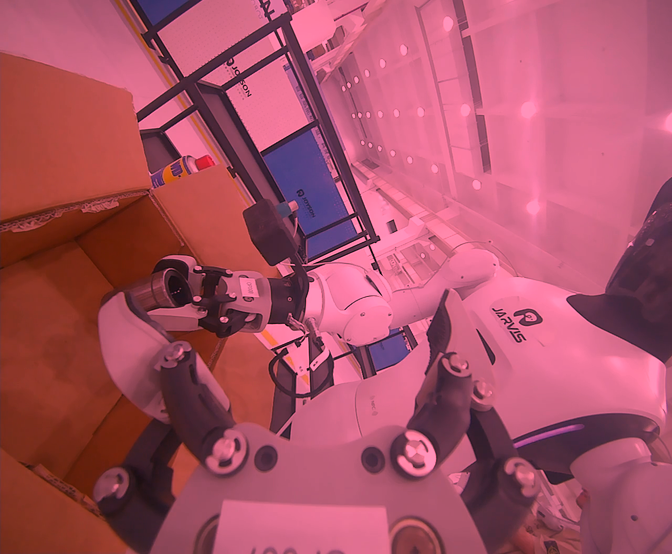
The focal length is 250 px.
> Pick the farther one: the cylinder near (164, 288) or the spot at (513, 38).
The spot at (513, 38)
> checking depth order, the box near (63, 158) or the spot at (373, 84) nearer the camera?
The box near (63, 158)
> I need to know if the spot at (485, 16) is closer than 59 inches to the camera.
No
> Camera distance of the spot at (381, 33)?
212.4 inches
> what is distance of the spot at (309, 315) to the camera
11.6 inches
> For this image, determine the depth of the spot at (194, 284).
10.8 inches
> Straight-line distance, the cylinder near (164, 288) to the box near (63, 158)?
5.6 inches
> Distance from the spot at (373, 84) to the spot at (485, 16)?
125.8 inches
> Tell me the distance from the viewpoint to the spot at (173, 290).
10.3 inches
